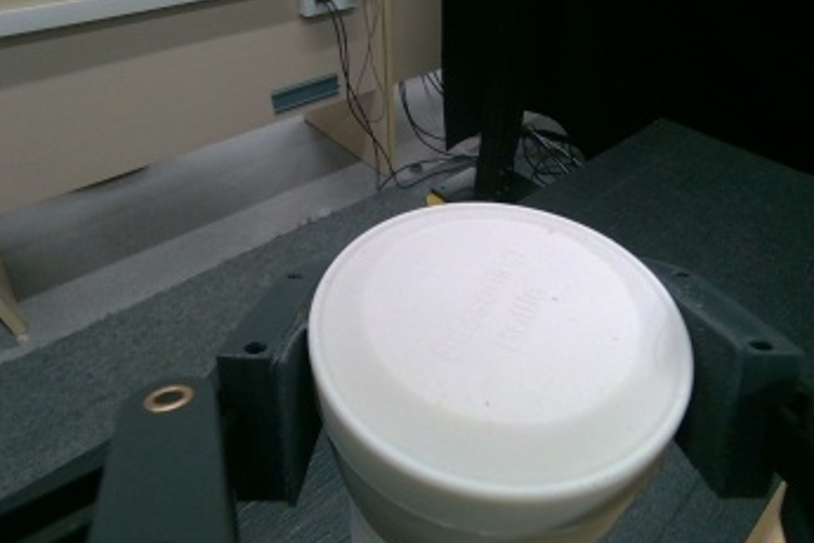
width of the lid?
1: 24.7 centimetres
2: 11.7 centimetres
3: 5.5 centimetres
3
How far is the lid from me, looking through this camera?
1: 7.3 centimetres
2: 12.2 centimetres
1
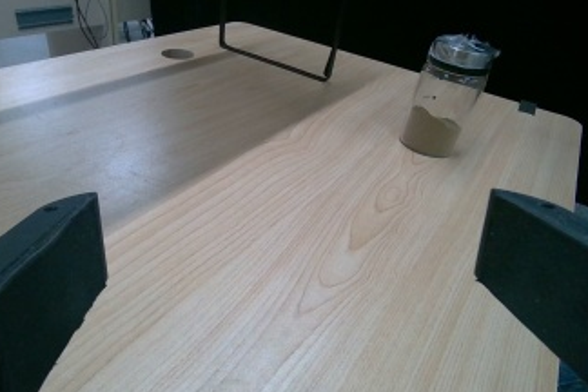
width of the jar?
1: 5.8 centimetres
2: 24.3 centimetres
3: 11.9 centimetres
1
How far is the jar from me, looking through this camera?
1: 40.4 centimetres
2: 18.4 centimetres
1
